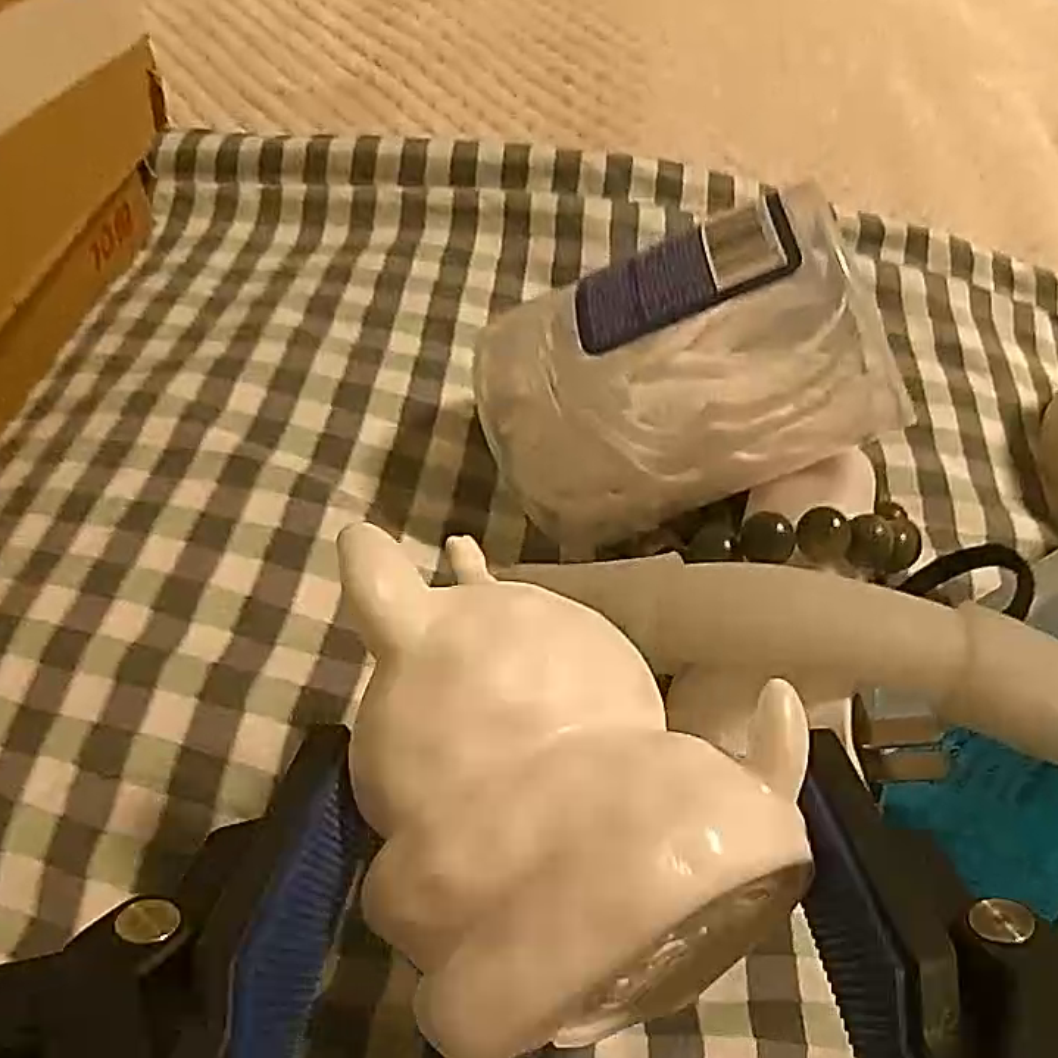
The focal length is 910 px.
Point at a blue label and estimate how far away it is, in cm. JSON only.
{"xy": [684, 277], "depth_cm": 18.1}
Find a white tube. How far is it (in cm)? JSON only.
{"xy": [839, 634], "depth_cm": 15.1}
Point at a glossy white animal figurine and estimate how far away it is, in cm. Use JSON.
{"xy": [501, 686], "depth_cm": 10.4}
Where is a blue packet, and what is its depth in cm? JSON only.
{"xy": [1046, 789], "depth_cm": 14.6}
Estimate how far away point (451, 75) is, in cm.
33.4
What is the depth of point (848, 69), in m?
0.367
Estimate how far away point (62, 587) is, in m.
0.173
